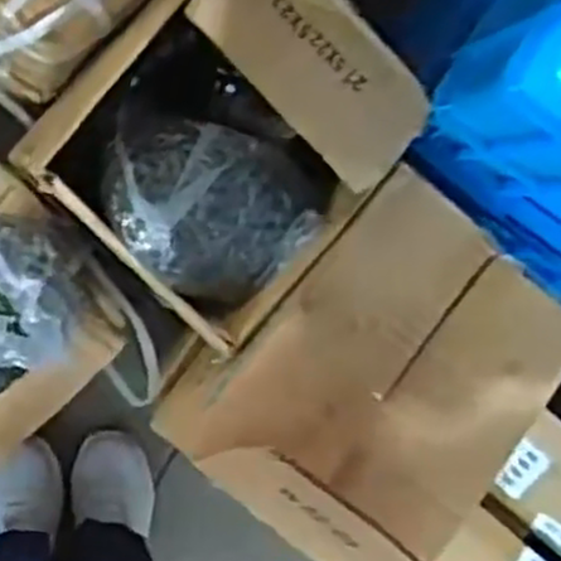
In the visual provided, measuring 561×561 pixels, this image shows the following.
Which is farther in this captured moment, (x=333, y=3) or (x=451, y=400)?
(x=451, y=400)

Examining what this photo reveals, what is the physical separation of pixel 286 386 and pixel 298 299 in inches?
3.43

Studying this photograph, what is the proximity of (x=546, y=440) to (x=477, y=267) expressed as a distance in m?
0.291

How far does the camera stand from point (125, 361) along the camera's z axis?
3.165 feet

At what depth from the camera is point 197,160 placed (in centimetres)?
79.5

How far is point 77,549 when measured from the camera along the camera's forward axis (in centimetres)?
104.0

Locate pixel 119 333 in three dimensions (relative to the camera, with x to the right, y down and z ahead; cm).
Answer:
(-16.4, 5.4, 94.7)

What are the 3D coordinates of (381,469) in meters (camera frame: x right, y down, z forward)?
(0.087, 0.166, 0.853)

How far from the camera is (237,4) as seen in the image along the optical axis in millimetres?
733

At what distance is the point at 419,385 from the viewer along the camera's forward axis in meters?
0.869

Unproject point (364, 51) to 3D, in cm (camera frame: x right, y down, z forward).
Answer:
(6.8, -18.8, 78.1)

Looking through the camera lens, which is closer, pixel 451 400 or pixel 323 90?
pixel 323 90

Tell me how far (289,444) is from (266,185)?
231 mm

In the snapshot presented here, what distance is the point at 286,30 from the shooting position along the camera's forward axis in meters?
0.755

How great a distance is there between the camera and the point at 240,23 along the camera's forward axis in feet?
2.399

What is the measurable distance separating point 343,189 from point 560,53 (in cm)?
24.6

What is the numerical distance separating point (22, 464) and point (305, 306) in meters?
0.456

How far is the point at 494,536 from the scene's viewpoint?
3.503 feet

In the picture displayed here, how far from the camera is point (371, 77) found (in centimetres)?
78.6

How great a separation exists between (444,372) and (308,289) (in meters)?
0.149

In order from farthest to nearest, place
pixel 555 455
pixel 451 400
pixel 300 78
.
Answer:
pixel 555 455, pixel 451 400, pixel 300 78

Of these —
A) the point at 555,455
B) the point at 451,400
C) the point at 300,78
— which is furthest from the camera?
the point at 555,455

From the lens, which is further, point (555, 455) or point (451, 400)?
point (555, 455)
